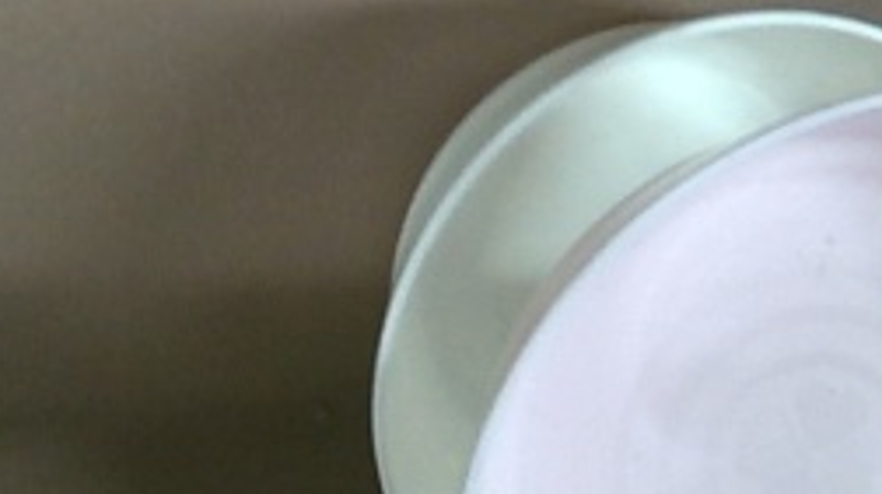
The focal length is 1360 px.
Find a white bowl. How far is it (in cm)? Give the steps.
Location: (526, 222)
Opposite edges: (375, 376), (811, 13)
Size in pixels = √((811 - 375)² + (376 - 13)²) = 567 px
Physical size ≈ 9.3 cm
Depth = focal length · physical size / size in pixels = 1360 · 9.3 / 567 = 22.3 cm
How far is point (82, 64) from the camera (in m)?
0.213
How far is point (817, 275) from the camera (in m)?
0.191
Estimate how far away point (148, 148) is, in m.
0.219
